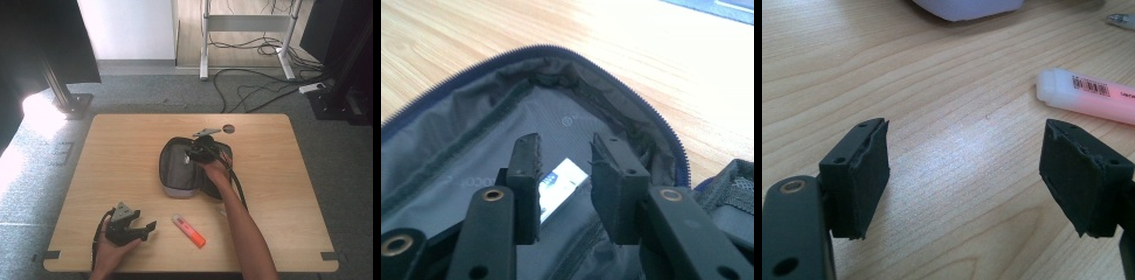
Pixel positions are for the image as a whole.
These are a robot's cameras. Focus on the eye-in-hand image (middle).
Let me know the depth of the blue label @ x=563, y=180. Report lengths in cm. That's 14.3 cm.
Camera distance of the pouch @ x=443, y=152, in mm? Estimated at 147 mm.
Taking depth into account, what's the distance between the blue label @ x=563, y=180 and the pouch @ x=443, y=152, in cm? About 7.4 cm apart.
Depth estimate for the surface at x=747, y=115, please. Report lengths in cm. It's 18.6 cm away.
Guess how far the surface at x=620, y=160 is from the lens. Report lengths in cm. Estimated at 8.2 cm.
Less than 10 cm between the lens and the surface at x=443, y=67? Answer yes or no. No.
